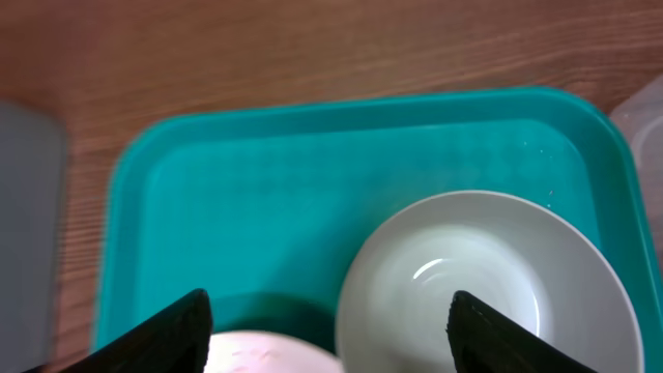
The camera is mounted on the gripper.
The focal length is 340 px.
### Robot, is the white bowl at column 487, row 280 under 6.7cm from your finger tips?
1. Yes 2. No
2.

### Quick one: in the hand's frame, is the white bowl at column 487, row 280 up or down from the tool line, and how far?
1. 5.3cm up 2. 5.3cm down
2.

